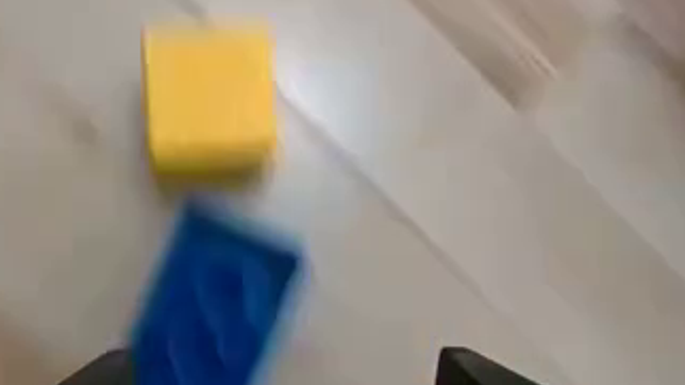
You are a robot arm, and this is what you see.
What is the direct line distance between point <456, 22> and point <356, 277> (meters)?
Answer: Estimated: 0.077 metres.
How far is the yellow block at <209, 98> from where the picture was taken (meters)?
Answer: 0.158 metres.
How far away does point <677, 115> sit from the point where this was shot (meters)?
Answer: Close to 0.218 metres.
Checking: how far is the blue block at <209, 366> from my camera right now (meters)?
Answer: 0.156 metres.
